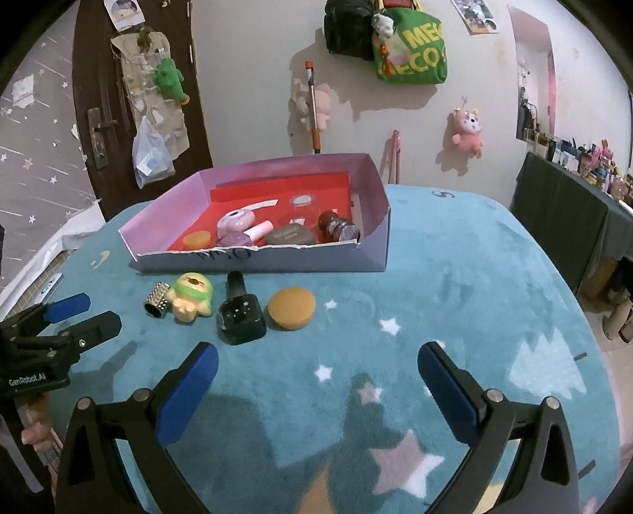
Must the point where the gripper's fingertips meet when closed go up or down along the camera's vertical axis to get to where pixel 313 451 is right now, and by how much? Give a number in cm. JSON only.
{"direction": "down", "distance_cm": 6.6}

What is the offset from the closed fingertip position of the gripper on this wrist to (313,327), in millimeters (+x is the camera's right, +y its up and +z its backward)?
(-4, -5, -57)

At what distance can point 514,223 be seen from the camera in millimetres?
288

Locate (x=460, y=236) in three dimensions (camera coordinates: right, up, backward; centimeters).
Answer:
(18.3, 4.8, -26.8)

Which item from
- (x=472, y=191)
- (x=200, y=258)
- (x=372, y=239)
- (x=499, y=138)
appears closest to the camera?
(x=372, y=239)

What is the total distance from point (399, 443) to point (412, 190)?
395mm

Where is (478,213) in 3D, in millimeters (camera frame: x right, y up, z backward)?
(256, 96, -315)

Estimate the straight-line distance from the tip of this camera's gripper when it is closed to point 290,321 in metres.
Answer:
0.05

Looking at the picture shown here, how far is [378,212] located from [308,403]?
20.0cm

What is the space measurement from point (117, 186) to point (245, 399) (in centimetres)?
101.3

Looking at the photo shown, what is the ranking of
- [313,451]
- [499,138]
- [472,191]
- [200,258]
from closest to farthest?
1. [313,451]
2. [200,258]
3. [499,138]
4. [472,191]

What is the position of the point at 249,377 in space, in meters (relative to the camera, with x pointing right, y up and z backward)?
(-0.048, -0.073, -0.155)

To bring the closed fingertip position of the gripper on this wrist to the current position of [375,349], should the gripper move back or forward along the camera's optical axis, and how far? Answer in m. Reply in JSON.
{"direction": "forward", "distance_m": 0.035}

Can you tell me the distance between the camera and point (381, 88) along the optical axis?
866mm

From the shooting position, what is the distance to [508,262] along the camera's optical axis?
0.22 m

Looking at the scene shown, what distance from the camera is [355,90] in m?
0.90

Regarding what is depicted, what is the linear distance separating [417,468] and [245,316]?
15.7 cm

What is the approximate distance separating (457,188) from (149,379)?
141.6cm

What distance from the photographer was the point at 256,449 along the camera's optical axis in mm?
115

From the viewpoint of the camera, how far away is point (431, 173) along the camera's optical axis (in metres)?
1.09

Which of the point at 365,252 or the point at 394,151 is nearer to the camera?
the point at 365,252

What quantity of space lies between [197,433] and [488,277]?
28.9 cm

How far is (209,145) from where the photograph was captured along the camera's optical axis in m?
1.21

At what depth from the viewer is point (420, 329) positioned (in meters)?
0.17

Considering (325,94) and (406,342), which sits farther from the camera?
(325,94)

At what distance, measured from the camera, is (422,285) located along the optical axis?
0.687ft

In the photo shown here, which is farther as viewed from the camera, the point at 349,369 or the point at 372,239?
the point at 372,239
